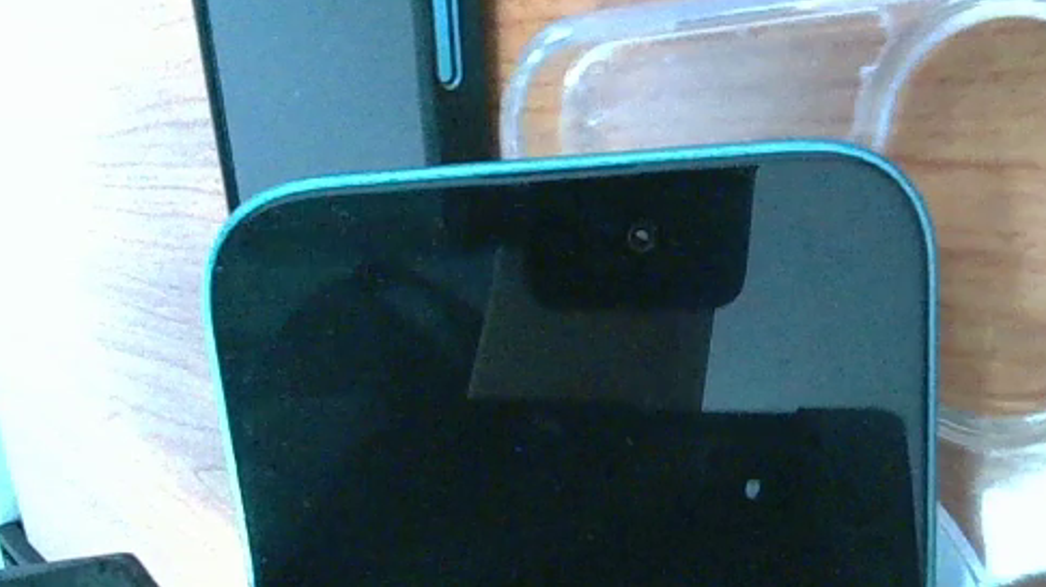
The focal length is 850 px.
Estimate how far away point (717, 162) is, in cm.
7.5
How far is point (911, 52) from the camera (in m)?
0.086
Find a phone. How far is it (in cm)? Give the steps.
Position in the image: (584, 420)
Edges: (246, 529), (931, 515)
Size in pixels = sqrt((931 - 246)**2 + (529 - 515)**2) = 685 px
Physical size ~ 6.8 cm
Depth = focal length * physical size / size in pixels = 850 * 6.8 / 685 = 8.4 cm
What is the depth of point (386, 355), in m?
0.082
